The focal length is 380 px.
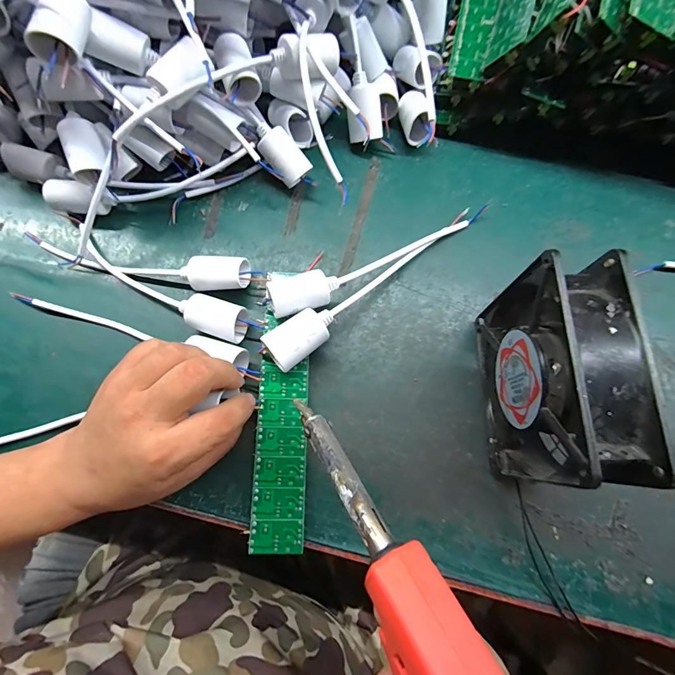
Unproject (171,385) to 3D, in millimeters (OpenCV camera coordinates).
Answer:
(-96, 28, 217)

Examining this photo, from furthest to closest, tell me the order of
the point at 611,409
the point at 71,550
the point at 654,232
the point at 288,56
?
the point at 71,550
the point at 654,232
the point at 288,56
the point at 611,409

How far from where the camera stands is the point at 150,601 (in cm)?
30.6

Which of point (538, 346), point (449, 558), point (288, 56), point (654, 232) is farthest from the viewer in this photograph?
point (654, 232)

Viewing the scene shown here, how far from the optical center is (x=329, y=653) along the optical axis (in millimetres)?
310

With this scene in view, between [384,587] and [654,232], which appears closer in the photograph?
[384,587]

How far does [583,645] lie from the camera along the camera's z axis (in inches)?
33.21

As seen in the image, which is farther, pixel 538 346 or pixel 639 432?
pixel 538 346

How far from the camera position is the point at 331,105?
350 mm

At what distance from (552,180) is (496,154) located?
5.7 cm

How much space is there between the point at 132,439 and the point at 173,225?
20.3 cm

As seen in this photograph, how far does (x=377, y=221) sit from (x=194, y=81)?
6.81 inches

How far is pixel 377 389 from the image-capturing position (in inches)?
11.56

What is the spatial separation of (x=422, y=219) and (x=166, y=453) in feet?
0.90

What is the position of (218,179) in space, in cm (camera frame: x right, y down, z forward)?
(-10.8, -14.3, 33.9)

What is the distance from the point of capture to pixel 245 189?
349 mm

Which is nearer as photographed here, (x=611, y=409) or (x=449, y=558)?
(x=611, y=409)

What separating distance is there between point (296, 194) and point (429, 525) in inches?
11.62

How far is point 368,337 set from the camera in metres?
0.31

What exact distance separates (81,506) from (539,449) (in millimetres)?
298

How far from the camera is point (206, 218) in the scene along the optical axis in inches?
13.40

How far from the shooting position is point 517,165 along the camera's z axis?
1.156 ft

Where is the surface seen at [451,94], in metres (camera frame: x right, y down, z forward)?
(0.104, -0.222, 0.344)
